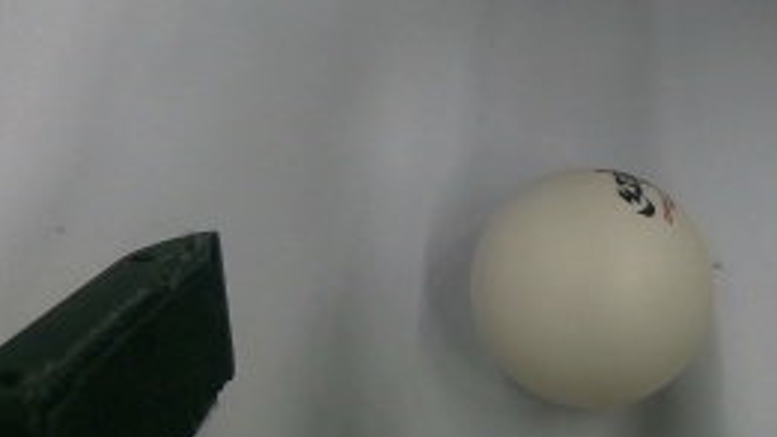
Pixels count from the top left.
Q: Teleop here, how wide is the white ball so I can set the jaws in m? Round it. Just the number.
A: 0.04
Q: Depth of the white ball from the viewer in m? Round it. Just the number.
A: 0.10
